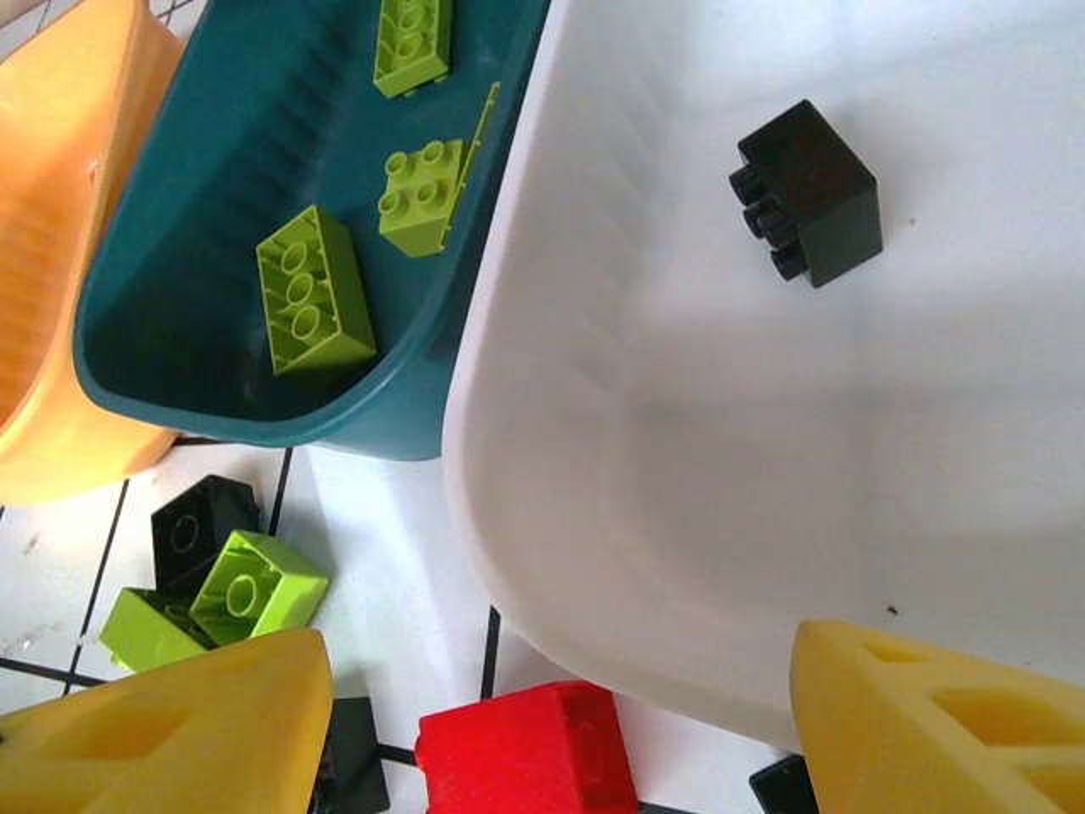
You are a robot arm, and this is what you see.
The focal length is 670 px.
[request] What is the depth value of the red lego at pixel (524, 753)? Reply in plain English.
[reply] The depth is 147 mm.
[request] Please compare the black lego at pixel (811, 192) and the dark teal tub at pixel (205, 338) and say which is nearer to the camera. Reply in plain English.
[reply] The black lego sits closer.
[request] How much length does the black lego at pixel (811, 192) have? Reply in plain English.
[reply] around 42 mm
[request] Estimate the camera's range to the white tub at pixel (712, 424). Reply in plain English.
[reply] 179 mm from the camera.
